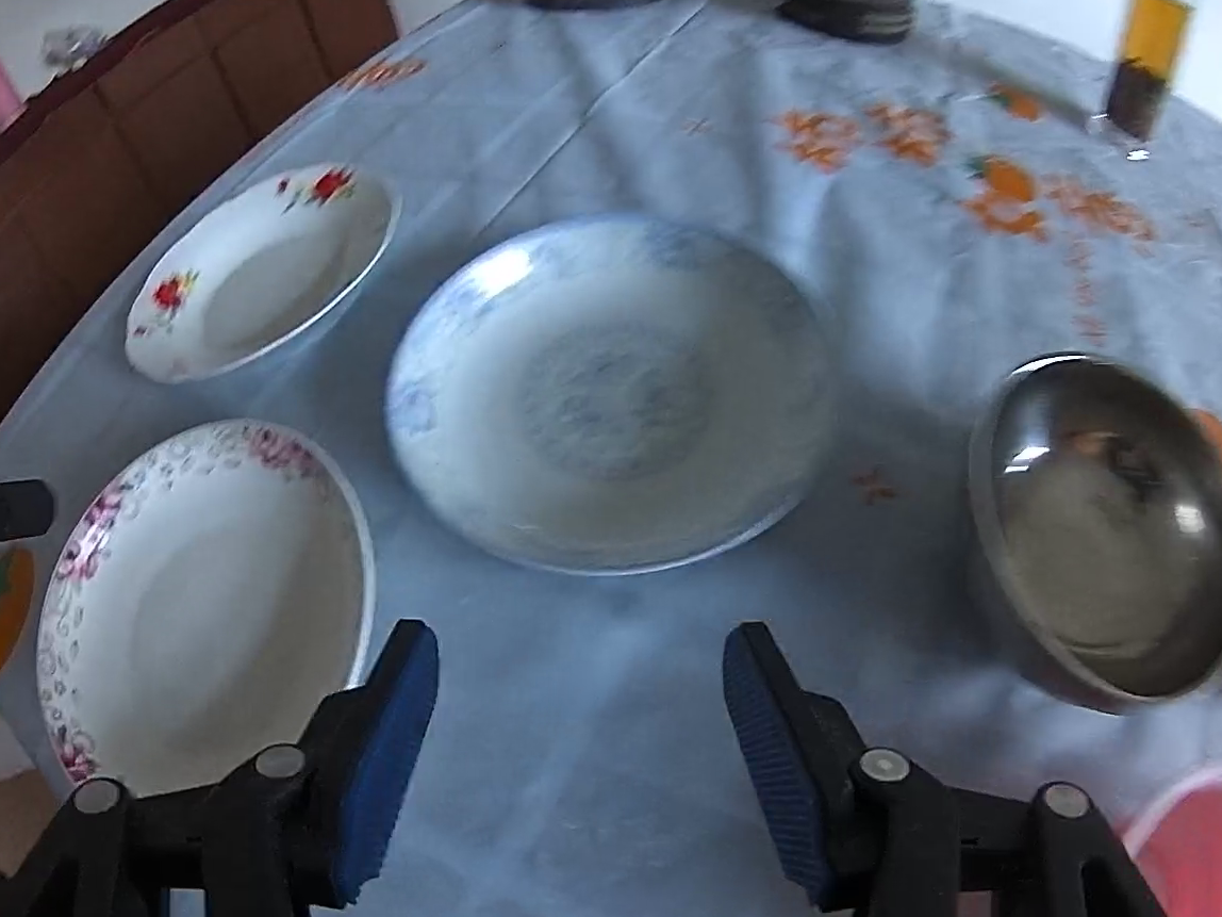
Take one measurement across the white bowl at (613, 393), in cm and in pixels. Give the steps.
Real span ≈ 17.1 cm
Edge pixels: (388, 402), (830, 386)
Span in the image = √((830 − 388)² + (402 − 386)²) = 442 px
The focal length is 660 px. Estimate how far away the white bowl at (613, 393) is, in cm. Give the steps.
Distance = focal length × real span ÷ span in the image = 660 × 17.1 ÷ 442 = 25.5 cm
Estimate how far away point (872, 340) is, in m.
0.274
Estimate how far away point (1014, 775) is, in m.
0.170
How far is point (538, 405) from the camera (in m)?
0.271
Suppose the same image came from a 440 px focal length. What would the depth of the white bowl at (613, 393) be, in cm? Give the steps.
Distance = focal length × real span ÷ span in the image = 440 × 17.1 ÷ 442 = 17.0 cm
